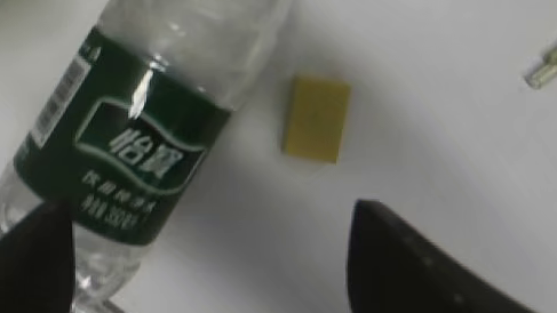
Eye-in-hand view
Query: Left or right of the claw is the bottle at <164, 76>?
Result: Easy: left.
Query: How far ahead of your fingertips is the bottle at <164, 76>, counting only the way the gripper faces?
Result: Close to 6.6 cm.
